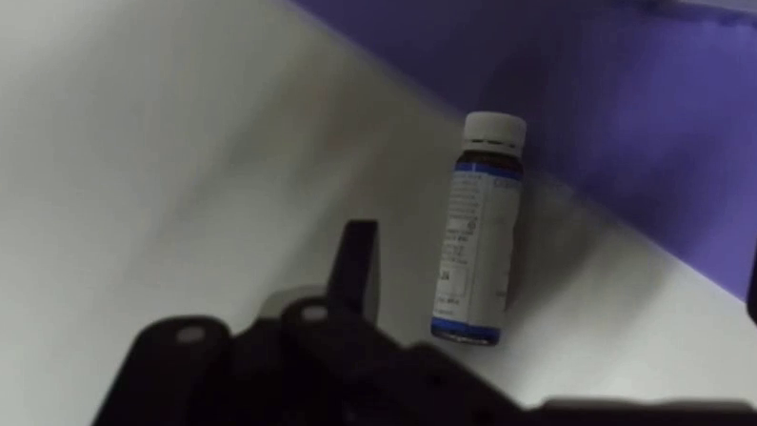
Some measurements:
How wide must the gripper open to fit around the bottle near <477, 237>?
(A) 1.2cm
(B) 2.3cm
B
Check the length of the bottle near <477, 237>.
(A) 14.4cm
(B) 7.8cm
B
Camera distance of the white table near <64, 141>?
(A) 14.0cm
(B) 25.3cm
B
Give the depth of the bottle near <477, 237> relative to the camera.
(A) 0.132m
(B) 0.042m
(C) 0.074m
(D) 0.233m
D
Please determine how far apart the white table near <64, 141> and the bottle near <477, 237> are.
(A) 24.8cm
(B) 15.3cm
B
